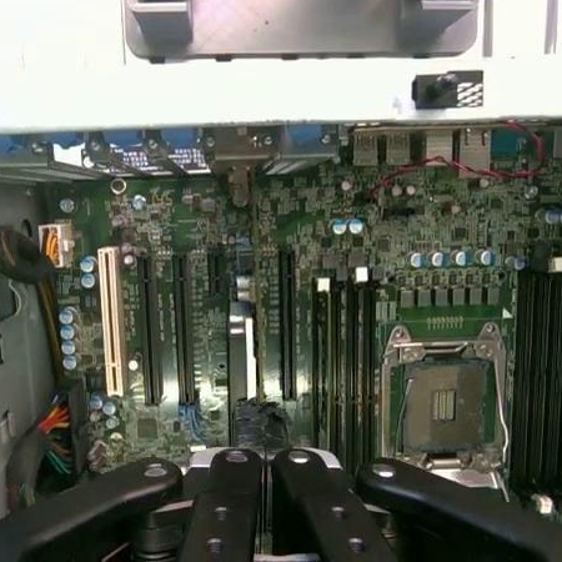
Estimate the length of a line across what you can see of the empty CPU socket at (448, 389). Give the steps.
Physical span ≈ 6.7 cm
Opposite edges: (388, 391), (496, 388)
Span in pixels = sqrt((496 - 388)^2 + (391 - 388)^2) = 108 px
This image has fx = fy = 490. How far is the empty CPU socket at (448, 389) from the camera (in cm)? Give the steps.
Depth = focal length * physical span / span in pixels = 490 * 6.7 / 108 = 30.4 cm
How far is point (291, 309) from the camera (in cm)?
28.9
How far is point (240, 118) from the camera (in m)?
0.134
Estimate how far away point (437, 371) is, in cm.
29.7
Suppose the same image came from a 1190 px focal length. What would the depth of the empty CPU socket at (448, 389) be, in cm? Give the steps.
Depth = focal length * physical span / span in pixels = 1190 * 6.7 / 108 = 73.8 cm
